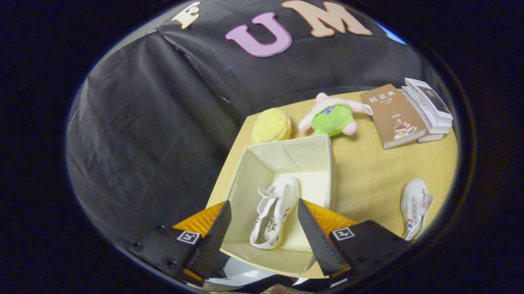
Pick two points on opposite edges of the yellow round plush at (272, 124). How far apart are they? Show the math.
Real span ≈ 15.5 cm
Opposite edges: (251, 127), (292, 122)
Apparent span = sqrt((292 - 251)^2 + (127 - 122)^2) = 41 px
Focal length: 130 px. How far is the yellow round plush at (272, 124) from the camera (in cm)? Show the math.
Depth = focal length * real span / apparent span = 130 * 15.5 / 41 = 49.1 cm
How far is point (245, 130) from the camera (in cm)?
70.9
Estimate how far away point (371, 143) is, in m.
0.305
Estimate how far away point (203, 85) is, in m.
0.678
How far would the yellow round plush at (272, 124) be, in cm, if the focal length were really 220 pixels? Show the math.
Depth = focal length * real span / apparent span = 220 * 15.5 / 41 = 83.2 cm
